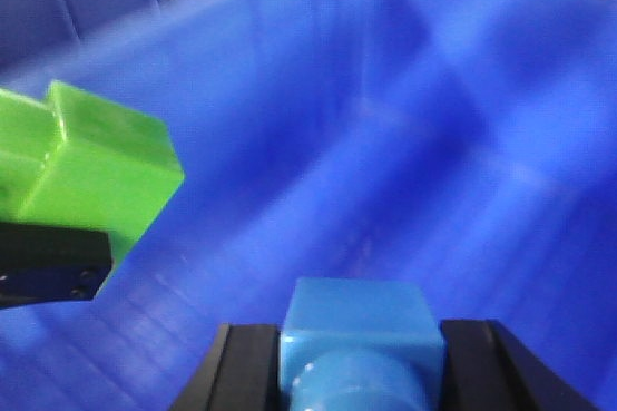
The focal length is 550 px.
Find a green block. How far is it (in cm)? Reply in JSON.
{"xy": [87, 163], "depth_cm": 15.2}
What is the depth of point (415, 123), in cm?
49.9
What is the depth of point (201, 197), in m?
0.407
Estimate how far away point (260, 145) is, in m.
0.435
